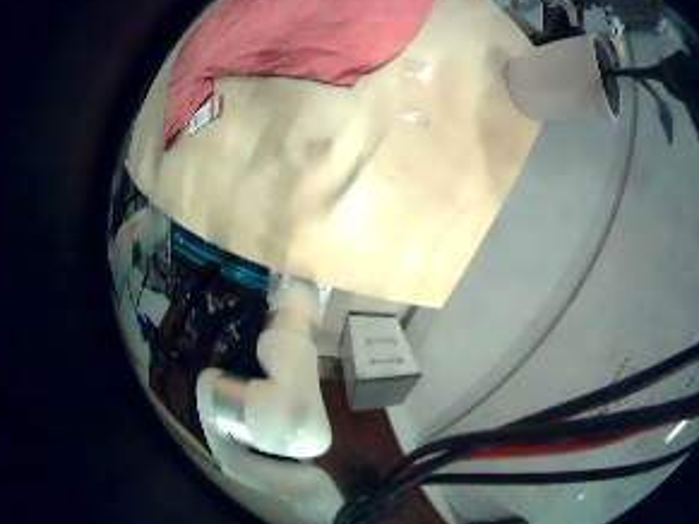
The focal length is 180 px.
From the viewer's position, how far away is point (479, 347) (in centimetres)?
67.0

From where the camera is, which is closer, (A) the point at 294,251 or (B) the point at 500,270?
(A) the point at 294,251

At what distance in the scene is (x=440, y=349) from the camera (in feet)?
2.991

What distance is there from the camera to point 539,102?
4.58 inches

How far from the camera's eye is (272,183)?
289 millimetres

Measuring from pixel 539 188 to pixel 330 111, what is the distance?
865 mm

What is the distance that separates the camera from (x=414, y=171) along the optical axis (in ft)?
0.899

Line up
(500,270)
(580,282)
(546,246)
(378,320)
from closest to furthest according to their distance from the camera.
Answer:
(580,282) → (546,246) → (500,270) → (378,320)

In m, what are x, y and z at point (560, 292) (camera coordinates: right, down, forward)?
(0.721, 0.151, 0.341)

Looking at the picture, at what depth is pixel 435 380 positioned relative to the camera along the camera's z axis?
2.967 ft

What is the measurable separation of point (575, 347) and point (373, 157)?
2.788 feet

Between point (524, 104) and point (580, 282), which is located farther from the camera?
point (580, 282)

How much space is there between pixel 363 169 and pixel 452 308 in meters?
0.899

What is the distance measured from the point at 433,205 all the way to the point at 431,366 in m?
1.054

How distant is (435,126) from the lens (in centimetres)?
23.1

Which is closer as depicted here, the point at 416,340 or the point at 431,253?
the point at 431,253

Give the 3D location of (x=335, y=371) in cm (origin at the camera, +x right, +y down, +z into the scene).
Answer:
(-19.8, 96.1, 157.8)

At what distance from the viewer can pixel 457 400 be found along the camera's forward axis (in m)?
0.732

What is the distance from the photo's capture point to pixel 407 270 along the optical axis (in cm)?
37.1

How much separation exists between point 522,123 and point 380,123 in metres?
0.332

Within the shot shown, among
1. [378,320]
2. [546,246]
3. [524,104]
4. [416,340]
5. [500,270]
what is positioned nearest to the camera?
[524,104]

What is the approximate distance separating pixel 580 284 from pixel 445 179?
64.8 cm

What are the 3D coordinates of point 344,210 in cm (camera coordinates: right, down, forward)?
(-1.1, -8.6, 31.0)
